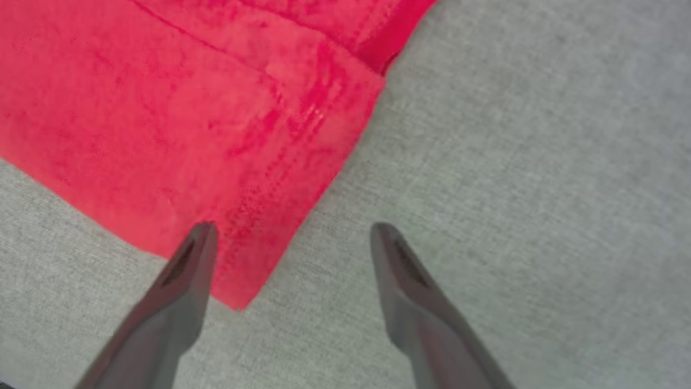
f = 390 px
### Pixel x=335, y=223 — depth in centimetres? Digits only.
13.4

### What distance separates pixel x=600, y=144 from the camera in centimetres? Digits only.
13.6

### How far is pixel x=357, y=264 from pixel x=160, y=82 in centimetres? Digits only.
8.9

